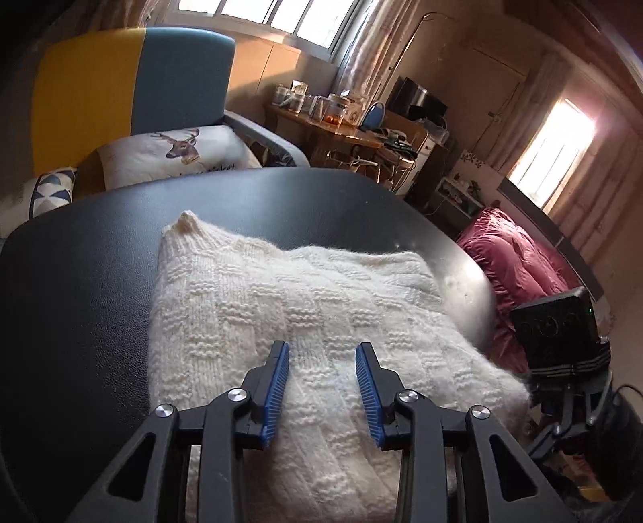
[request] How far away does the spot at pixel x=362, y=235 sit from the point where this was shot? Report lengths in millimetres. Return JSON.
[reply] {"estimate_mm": 415}
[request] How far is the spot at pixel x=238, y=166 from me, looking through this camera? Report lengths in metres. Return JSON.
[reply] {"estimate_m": 0.674}
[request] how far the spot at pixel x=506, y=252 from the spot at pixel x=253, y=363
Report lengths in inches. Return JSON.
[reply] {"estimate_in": 40.9}
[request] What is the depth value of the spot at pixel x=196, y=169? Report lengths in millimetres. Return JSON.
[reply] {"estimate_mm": 578}
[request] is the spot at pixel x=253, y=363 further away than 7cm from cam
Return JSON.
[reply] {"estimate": true}
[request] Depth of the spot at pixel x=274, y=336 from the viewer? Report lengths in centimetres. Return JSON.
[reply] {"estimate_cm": 14.0}
